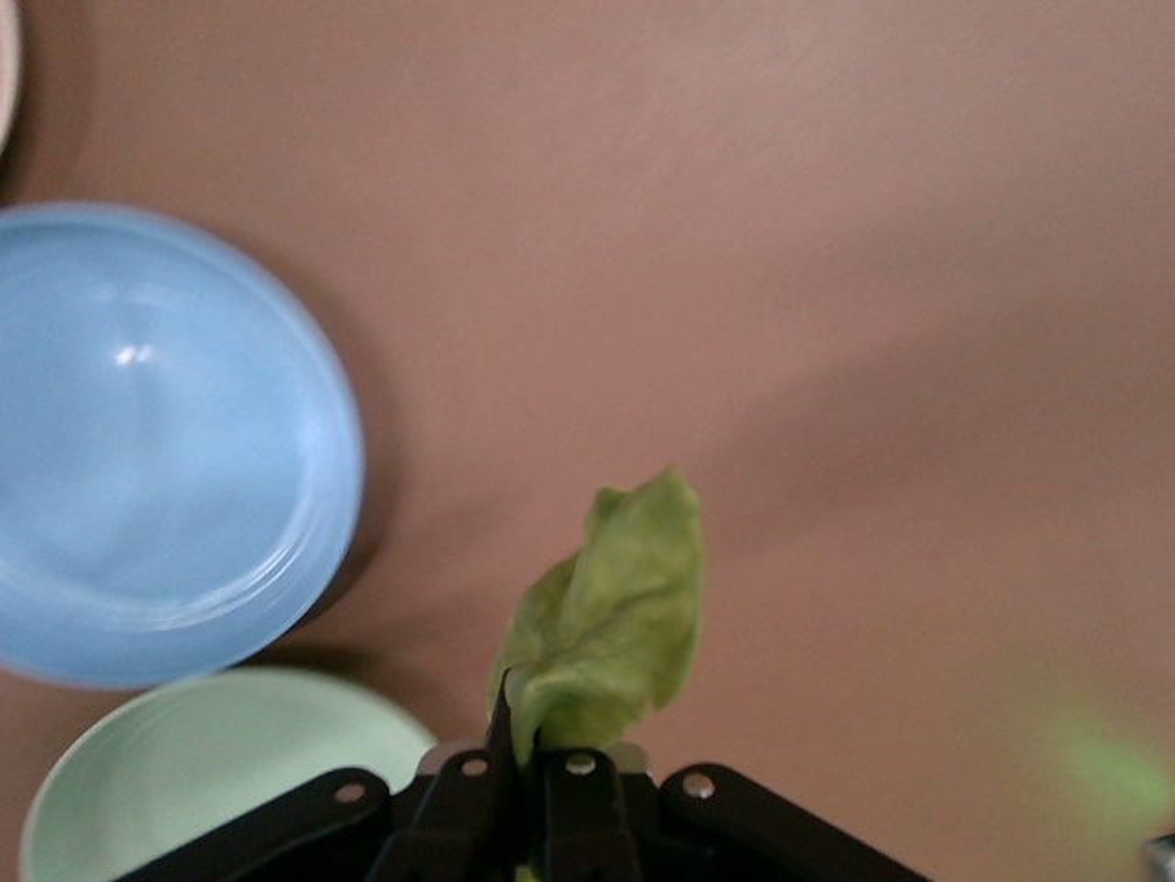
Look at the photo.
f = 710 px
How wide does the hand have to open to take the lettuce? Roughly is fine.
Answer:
~37 millimeters
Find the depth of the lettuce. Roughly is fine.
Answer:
~144 millimeters
